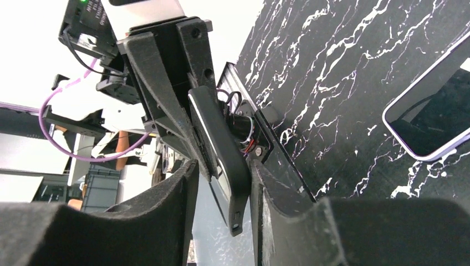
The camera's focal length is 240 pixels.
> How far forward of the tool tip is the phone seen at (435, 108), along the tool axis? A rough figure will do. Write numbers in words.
Eighty-six millimetres
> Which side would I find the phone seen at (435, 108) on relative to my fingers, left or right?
Right
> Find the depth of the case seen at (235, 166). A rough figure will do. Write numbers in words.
One hundred forty millimetres
